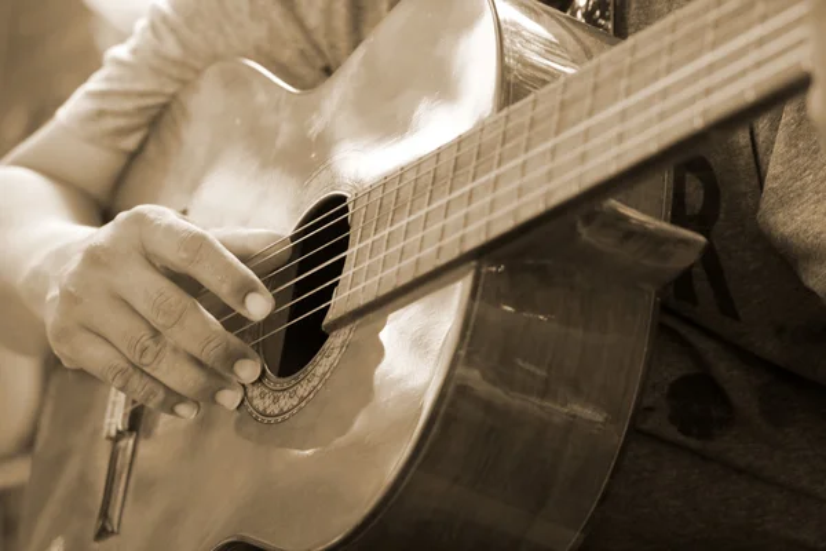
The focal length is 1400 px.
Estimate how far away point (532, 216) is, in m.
0.49
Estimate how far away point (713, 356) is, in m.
0.61
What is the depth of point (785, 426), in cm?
60.7
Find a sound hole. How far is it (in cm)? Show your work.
Position in the image: (307, 287)
Opposite edges: (281, 376), (335, 196)
Size in pixels = sqrt((335 - 281)^2 + (376 - 196)^2) = 188 px
Actual size: about 8.4 cm
Depth = focal length * actual size / size in pixels = 1400 * 8.4 / 188 = 62.6 cm
